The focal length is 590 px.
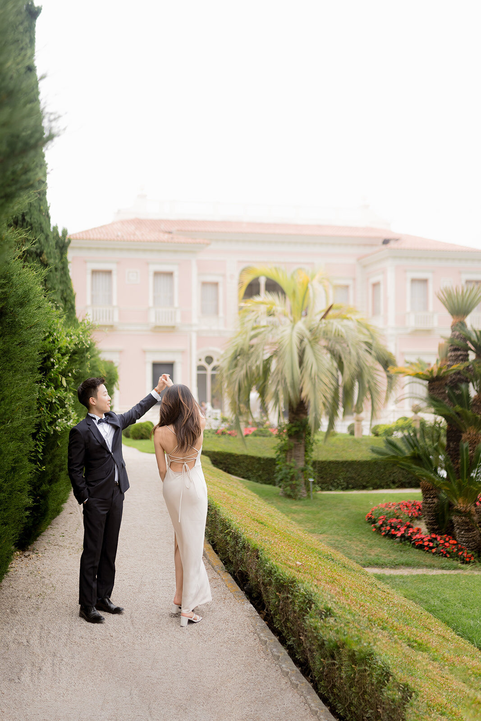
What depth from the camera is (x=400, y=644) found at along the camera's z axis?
318 centimetres

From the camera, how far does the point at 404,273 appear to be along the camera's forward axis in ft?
97.8

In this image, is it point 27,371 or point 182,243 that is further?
point 182,243

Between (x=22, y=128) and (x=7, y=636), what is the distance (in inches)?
129

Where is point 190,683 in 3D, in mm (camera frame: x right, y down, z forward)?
(-283, 1815, 3324)

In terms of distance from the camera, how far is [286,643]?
398 cm

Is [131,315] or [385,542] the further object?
[131,315]

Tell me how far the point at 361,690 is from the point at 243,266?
92.4ft

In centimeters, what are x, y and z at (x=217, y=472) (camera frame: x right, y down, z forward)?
(-42, 208, 1098)

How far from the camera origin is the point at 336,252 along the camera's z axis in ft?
102

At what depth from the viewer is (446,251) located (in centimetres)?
3002

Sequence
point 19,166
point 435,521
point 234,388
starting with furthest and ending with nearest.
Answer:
point 234,388
point 435,521
point 19,166

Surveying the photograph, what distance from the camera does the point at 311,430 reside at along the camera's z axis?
1194 centimetres

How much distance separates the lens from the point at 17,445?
421 centimetres

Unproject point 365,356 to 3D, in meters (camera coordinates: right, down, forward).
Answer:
(2.42, -0.08, 11.47)

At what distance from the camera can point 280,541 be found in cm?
523

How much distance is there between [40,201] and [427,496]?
7247mm

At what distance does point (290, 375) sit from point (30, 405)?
6.92 m

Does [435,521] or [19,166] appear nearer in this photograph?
[19,166]

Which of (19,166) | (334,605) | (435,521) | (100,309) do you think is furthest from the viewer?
(100,309)

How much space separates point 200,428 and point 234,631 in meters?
1.40

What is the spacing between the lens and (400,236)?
33.3 meters

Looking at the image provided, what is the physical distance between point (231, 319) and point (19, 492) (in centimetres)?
2588
